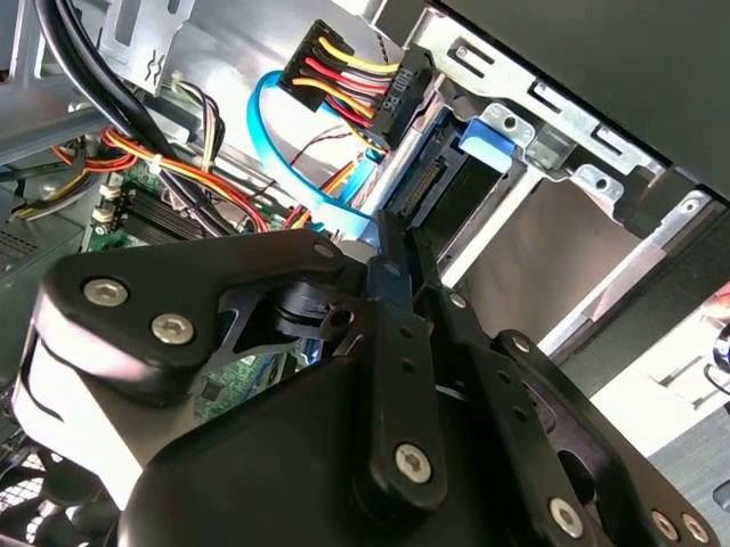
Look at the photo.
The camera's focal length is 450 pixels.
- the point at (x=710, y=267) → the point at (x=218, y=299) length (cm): 14.1
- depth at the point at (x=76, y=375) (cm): 6.7
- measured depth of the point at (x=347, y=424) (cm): 7.4
